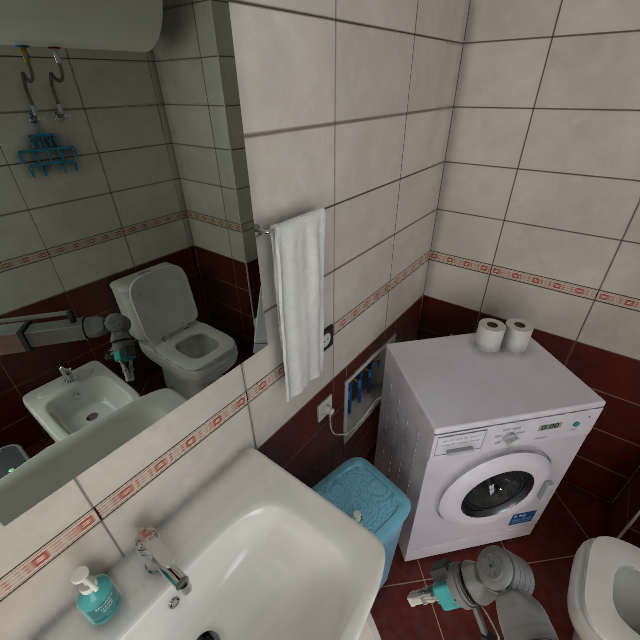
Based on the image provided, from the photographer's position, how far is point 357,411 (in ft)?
5.972

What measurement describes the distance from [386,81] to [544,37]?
625 mm

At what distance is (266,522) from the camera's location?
90.5cm

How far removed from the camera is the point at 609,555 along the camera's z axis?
118.6 cm

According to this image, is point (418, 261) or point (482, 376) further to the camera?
point (418, 261)

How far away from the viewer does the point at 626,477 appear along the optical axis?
166.1 centimetres

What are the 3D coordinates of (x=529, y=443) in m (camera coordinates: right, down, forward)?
(0.706, 0.416, 1.225)

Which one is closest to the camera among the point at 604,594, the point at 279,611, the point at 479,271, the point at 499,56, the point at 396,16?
the point at 279,611

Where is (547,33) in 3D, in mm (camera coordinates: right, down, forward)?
(737, -928, 1178)

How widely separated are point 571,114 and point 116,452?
5.417 feet

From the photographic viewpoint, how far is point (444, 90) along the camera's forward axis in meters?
1.326

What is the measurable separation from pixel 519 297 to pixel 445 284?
0.330 metres

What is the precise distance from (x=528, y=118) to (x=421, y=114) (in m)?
0.405

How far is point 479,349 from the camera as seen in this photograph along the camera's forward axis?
1415 millimetres

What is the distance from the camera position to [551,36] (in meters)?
1.176

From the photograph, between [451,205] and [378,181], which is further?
[451,205]

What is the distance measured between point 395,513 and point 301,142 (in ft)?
3.766

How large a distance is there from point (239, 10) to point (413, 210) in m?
0.982

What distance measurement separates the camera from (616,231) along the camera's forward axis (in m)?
1.292

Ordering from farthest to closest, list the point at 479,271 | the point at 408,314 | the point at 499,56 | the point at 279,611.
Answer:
the point at 408,314
the point at 479,271
the point at 499,56
the point at 279,611

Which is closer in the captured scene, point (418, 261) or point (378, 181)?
point (378, 181)

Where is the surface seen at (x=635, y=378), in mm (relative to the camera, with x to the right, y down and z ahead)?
(1267, 235, 1461)

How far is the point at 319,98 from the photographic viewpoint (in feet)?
2.732
